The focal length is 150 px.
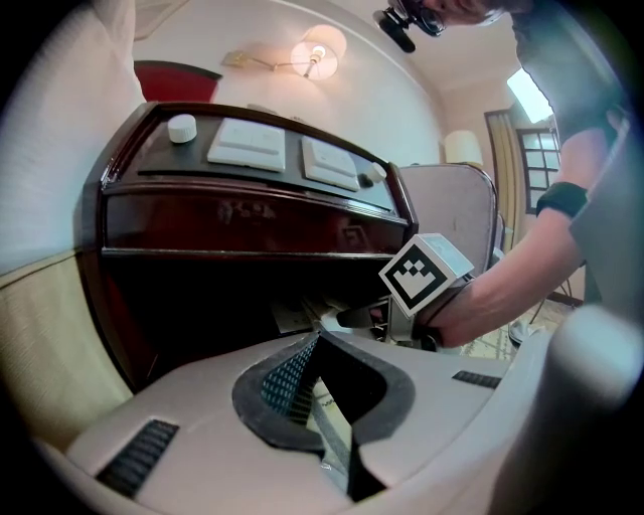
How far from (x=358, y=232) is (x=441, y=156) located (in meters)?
2.120

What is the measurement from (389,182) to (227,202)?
12.03 inches

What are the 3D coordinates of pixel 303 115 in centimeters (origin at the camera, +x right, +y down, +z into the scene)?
(-6.8, -69.3, 60.0)

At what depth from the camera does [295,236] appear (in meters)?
0.173

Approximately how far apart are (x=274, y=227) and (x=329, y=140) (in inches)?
7.72

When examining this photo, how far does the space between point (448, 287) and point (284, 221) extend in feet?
0.588

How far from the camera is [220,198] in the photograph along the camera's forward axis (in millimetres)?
130

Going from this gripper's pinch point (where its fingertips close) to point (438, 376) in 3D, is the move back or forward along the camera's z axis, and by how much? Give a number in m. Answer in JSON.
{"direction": "back", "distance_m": 0.062}

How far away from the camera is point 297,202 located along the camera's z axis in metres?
0.165

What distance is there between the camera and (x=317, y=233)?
0.185 meters

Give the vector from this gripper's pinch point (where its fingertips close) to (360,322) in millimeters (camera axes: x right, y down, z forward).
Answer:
(59, 51, 107)

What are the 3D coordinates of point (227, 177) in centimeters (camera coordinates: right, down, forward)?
(-9.3, -8.1, 13.7)

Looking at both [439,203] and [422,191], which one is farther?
[422,191]

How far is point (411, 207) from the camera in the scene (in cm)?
27.8

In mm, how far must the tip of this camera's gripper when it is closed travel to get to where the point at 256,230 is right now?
114

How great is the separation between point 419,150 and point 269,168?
62.63 inches

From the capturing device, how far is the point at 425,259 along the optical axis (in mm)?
139

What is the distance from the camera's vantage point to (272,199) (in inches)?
6.02

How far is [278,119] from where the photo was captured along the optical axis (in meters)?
0.186

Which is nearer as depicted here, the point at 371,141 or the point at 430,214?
the point at 430,214

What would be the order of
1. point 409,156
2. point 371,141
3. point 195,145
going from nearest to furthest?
point 195,145
point 371,141
point 409,156

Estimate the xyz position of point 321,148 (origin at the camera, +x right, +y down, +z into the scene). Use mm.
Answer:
(7, -159, 202)

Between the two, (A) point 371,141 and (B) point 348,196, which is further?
(A) point 371,141

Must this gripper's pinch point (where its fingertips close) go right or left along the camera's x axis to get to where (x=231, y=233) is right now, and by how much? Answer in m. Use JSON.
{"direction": "left", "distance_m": 0.094}

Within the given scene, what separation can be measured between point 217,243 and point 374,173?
0.250m

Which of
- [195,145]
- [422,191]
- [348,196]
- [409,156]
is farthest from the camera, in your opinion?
[409,156]

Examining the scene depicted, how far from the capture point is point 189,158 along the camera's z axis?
11.8 centimetres
